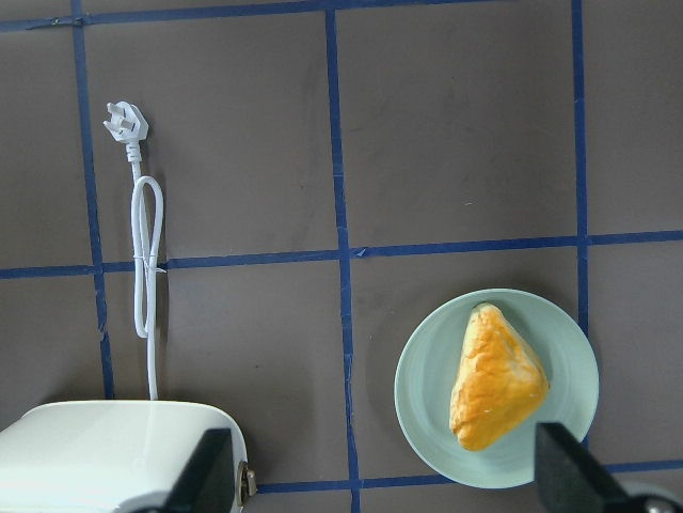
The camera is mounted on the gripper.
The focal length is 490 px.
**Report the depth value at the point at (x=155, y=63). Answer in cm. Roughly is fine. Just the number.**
47

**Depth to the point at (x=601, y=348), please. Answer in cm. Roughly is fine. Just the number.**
50

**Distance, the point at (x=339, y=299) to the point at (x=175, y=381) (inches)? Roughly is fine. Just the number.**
7

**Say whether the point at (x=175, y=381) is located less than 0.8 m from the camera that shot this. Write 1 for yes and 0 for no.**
1

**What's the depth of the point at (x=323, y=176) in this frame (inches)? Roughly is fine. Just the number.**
19

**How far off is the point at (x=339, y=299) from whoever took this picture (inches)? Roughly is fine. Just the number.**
20

